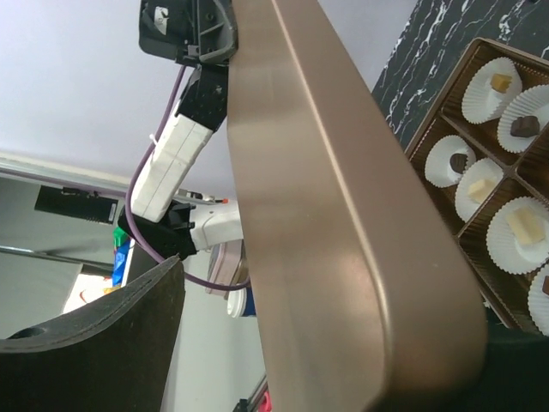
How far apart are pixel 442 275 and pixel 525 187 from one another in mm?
370

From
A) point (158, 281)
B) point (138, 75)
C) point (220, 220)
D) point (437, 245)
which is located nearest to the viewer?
point (437, 245)

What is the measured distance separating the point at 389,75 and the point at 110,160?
0.642 meters

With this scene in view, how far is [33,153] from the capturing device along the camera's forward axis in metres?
0.838

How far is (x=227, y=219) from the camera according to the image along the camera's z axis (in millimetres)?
585

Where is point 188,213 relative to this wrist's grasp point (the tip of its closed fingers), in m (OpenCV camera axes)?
(-0.139, -0.008, 0.464)

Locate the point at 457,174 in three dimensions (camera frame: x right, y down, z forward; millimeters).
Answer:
(236, -40, 482)

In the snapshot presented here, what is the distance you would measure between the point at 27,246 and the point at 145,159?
3037 mm

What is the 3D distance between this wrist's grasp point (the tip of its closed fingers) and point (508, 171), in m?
0.339

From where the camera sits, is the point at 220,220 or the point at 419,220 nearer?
the point at 419,220

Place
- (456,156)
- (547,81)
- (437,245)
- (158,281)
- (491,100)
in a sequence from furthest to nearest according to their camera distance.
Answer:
1. (456,156)
2. (491,100)
3. (547,81)
4. (158,281)
5. (437,245)

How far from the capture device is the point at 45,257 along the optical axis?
2909mm

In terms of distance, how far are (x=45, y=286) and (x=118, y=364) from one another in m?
3.216

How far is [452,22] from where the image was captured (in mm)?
588

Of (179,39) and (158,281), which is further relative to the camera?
(179,39)

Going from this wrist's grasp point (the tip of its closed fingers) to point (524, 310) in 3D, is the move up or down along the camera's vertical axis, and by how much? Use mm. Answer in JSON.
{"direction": "down", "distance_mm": 78}

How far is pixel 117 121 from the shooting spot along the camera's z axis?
0.811 meters

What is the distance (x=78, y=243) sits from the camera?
3.059m

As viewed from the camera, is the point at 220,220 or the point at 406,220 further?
the point at 220,220

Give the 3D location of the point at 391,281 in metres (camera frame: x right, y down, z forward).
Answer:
(0.019, 0.012, 0.060)

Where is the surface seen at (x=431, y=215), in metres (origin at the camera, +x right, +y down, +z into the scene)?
(0.029, 0.002, 0.069)

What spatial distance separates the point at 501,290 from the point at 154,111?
0.714 metres

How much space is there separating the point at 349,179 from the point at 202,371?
5.103ft

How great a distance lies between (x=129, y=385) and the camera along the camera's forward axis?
8.5 cm

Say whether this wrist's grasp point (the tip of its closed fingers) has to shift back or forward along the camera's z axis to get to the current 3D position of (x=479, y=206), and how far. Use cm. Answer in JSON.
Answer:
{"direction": "forward", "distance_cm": 25.5}

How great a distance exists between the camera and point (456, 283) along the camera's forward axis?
2.35 inches

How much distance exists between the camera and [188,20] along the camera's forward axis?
0.410 metres
